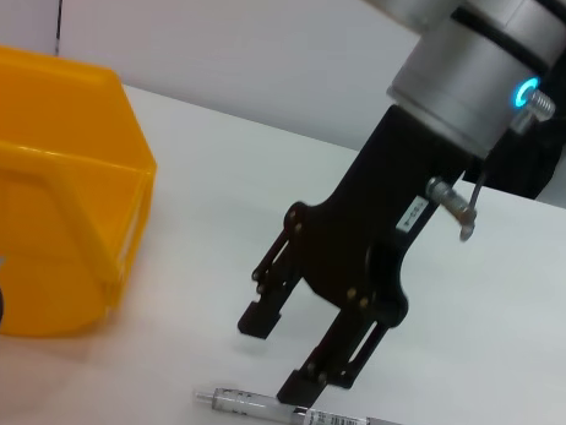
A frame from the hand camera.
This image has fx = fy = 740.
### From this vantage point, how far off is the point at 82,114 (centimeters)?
48.4 centimeters or so.

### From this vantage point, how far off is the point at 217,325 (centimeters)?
47.2 centimeters or so.

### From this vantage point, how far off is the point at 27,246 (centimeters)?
38.5 centimeters or so.

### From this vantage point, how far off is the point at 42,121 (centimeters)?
48.5 centimeters or so.

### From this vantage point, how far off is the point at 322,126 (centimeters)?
81.2 centimeters or so.

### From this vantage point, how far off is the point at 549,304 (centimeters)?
58.5 centimeters or so.

